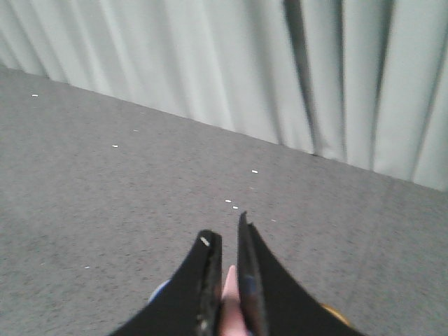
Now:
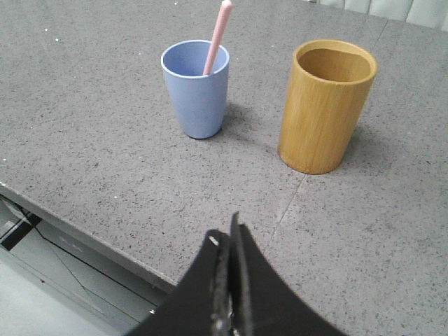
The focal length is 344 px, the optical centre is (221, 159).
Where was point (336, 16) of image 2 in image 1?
[338, 176]
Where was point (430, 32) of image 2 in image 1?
[440, 199]
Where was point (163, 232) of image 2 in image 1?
out of view
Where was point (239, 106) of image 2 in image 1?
hidden
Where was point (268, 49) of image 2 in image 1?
[267, 225]
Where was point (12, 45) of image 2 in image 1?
[27, 221]
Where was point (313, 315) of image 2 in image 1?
on the gripper
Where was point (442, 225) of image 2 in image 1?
out of view
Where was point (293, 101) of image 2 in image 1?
out of view
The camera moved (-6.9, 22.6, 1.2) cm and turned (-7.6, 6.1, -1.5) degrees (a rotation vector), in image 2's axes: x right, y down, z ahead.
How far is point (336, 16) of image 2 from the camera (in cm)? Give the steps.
Same point in image 1: (338, 176)
Lens distortion: small
Without the rotation = (338, 176) rotated by (7.6, -6.1, 1.5) degrees = (299, 133)
Shift in y = 133 - 16 = 117 px
Pixels from centre = 133 - 159 = -26 px
Depth = (focal length * move down - pixels from centre * move ahead) / shift = (344 * 22.6 - (-26) * 1.2) / 117 = (7774.4 - (-31.2)) / 117 = 7805.6 / 117 = 66.7 cm
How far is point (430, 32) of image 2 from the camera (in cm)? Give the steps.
Same point in image 1: (440, 199)
Lens distortion: small
Without the rotation = (440, 199) rotated by (7.6, -6.1, 1.5) degrees = (390, 157)
Shift in y = 157 - 32 = 125 px
Pixels from centre = 157 - 159 = -2 px
Depth = (focal length * move down - pixels from centre * move ahead) / shift = (344 * 22.6 - (-2) * 1.2) / 125 = (7774.4 - (-2.4)) / 125 = 7776.8 / 125 = 62.2 cm
